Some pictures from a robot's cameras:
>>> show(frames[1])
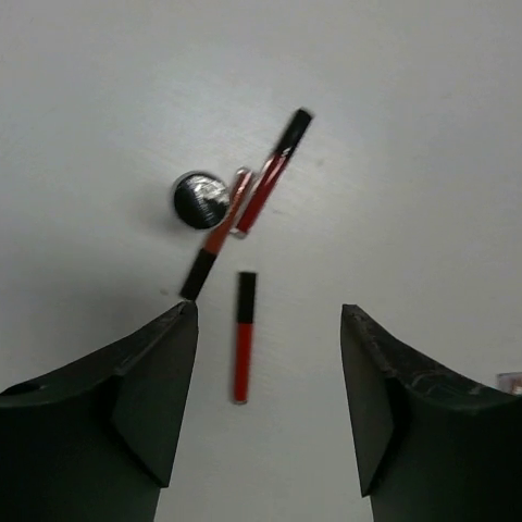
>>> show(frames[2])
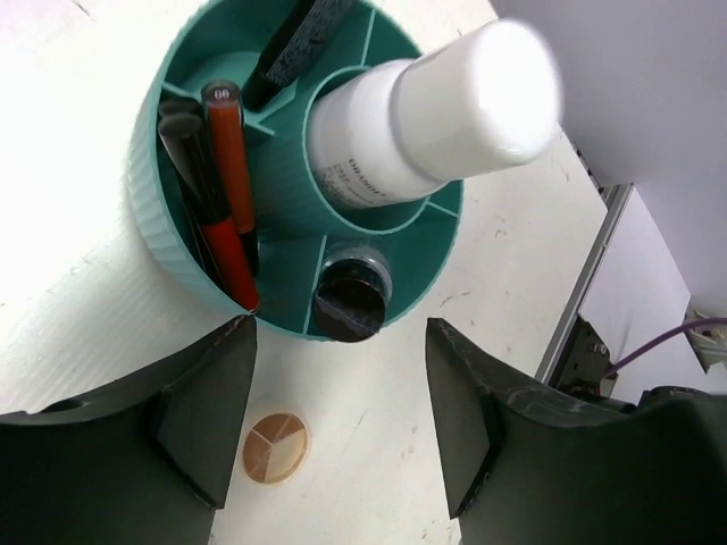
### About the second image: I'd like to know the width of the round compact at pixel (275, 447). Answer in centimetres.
4.1

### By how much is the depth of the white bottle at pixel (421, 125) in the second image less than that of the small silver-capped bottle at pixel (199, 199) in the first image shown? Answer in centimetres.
11.5

